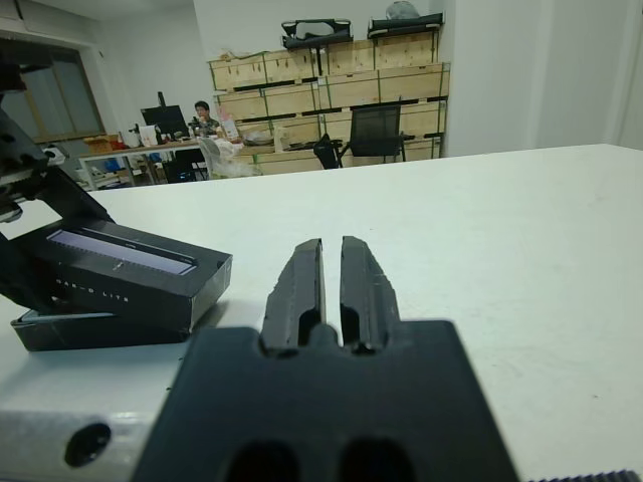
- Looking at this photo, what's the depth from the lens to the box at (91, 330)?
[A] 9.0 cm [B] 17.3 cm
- B
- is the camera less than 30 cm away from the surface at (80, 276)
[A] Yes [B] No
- A
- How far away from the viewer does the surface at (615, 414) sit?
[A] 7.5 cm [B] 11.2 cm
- B
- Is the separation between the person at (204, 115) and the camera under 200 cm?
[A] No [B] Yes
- A
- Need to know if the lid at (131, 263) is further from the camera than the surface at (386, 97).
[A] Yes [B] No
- B
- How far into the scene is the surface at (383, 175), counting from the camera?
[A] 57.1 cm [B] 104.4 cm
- A
